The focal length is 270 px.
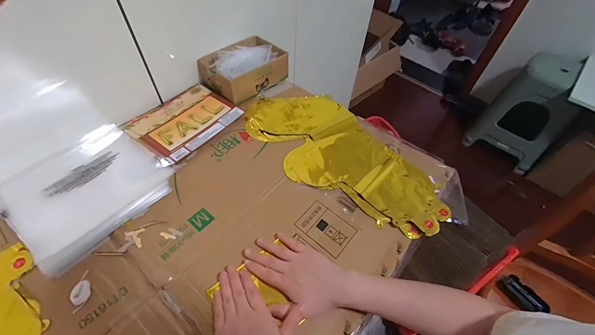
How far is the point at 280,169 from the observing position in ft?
1.770

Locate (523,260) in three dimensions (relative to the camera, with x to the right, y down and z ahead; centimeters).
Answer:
(70.2, 28.8, 84.8)

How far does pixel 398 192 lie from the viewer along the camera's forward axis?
520 mm

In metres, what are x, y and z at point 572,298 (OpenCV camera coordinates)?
(0.820, 0.392, 0.815)

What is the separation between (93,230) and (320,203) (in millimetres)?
378

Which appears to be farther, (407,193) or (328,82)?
(328,82)

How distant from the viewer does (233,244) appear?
443mm

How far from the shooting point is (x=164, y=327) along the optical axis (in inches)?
14.48

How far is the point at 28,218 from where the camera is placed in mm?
487

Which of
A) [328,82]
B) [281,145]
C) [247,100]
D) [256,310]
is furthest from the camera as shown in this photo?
[328,82]

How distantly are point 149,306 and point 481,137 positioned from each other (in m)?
2.093

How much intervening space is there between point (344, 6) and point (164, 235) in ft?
3.651

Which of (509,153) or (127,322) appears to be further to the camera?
(509,153)

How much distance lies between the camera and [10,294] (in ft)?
1.256

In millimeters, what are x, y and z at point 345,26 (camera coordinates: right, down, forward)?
(213, -620, 1207)

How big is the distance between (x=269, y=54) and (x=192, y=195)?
1.318 feet

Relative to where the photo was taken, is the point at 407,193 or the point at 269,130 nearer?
the point at 407,193

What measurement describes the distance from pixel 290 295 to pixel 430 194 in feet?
1.074

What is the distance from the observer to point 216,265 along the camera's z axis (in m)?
0.423

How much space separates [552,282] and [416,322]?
792mm

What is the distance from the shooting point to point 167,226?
455 mm

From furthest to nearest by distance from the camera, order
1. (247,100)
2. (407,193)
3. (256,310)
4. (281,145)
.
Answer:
(247,100)
(281,145)
(407,193)
(256,310)

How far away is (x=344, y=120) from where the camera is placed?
614mm
